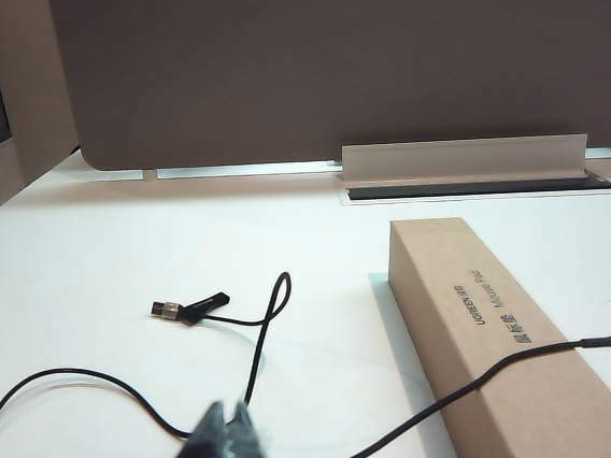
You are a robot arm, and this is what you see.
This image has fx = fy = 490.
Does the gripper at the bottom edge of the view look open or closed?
Closed, or nearly so
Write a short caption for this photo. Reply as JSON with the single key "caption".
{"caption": "A long cardboard box and a black cable with a USB plug on a white desk"}
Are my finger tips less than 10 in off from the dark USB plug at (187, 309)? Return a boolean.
false
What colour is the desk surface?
The desk surface is white.
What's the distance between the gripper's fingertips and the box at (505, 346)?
9.4 in
